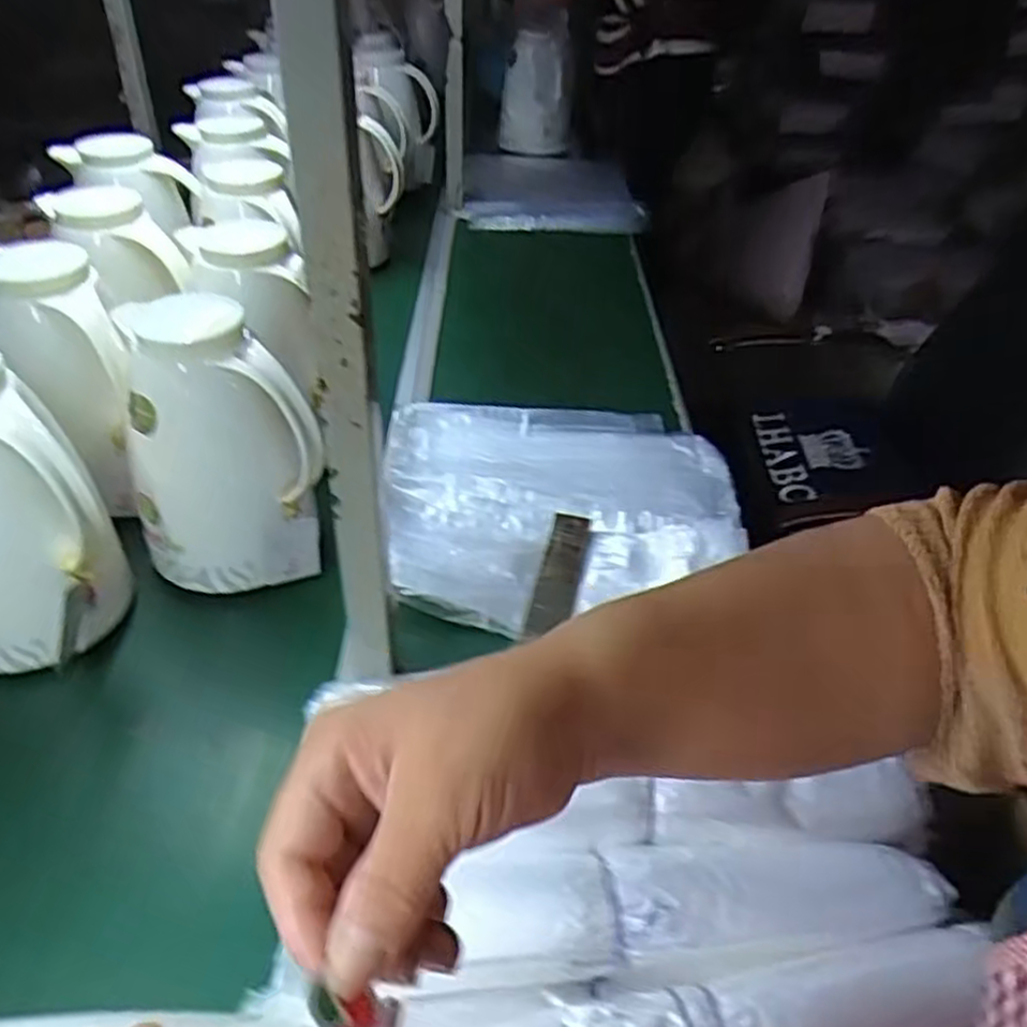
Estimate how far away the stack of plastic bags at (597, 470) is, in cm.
90.3
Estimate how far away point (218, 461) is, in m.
0.689
